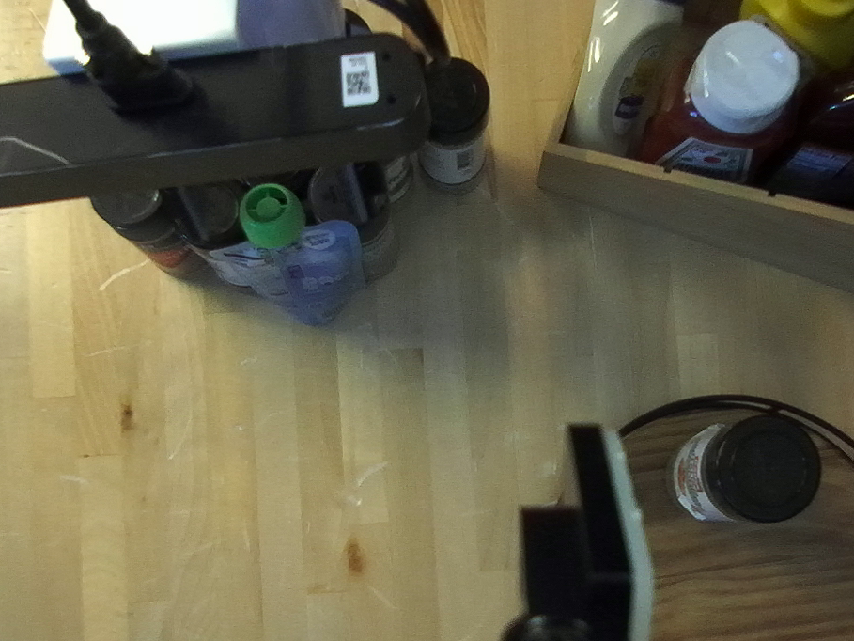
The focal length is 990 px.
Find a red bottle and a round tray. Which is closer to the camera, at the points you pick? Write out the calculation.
Red bottle: pixel (717, 129), depth ≈ 53.4 cm
Round tray: pixel (786, 598), depth ≈ 62.3 cm
Depths: 53.4 < 62.3
Closer to the camera: red bottle
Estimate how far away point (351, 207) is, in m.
0.545
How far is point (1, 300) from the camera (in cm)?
64.2
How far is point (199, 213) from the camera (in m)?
0.512
